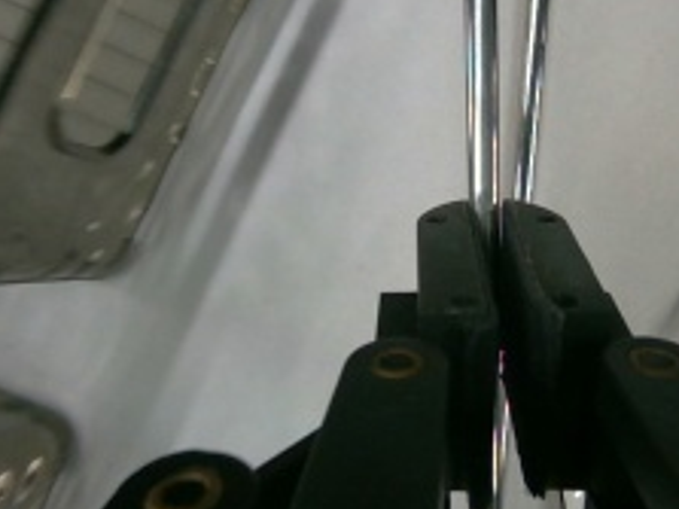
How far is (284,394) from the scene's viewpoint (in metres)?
0.184

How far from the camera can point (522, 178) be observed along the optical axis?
175 mm

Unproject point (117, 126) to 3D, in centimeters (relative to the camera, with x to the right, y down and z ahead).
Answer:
(-4.9, -2.9, 15.3)

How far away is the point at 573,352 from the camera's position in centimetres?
7.0

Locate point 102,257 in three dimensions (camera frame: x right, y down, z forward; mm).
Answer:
(-59, 0, 177)

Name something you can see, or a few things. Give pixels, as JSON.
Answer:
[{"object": "metal chopstick", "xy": [479, 28]}]

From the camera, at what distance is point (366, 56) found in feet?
0.598

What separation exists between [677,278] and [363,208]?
0.087 m

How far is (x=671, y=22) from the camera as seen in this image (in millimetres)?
169

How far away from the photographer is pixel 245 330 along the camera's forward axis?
0.611 feet

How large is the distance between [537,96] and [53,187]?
120mm

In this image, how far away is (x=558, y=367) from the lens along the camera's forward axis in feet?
0.231

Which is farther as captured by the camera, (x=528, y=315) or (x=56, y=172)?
(x=56, y=172)

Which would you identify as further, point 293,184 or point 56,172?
point 293,184

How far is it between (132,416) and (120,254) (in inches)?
1.73

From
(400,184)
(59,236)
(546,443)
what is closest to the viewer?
(546,443)

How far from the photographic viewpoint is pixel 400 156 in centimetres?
18.0

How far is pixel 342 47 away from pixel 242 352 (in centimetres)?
8.9
